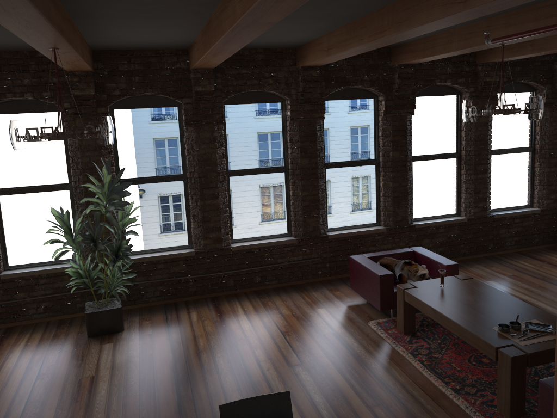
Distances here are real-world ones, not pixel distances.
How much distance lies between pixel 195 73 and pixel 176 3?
2403 millimetres

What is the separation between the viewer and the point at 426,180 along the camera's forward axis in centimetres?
774

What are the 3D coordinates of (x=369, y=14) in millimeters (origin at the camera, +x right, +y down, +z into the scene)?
(851, -1613, 4529)

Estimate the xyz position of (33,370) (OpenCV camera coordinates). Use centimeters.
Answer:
(-254, 190, 500)

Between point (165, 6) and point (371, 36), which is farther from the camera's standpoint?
point (371, 36)

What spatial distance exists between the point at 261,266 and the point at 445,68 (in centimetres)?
407

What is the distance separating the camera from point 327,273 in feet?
23.8

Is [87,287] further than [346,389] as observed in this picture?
Yes

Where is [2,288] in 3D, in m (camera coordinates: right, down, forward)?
(-3.47, 1.28, 6.06)

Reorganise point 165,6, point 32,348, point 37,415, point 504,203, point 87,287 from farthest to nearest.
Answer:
point 504,203 > point 87,287 > point 32,348 > point 37,415 > point 165,6

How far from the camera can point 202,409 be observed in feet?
13.7

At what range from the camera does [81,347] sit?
17.9ft

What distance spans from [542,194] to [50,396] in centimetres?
784

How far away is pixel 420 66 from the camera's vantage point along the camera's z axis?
23.7 ft

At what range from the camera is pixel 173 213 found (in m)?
6.69

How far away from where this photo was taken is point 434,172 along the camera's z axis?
776cm

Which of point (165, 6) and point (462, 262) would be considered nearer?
point (165, 6)

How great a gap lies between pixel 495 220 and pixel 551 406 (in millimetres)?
5166

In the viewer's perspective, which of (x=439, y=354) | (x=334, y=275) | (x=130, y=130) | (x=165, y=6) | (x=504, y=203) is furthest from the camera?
(x=504, y=203)

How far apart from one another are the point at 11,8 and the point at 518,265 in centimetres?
745

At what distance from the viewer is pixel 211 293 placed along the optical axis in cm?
681

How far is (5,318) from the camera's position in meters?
6.11

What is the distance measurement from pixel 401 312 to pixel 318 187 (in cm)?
233
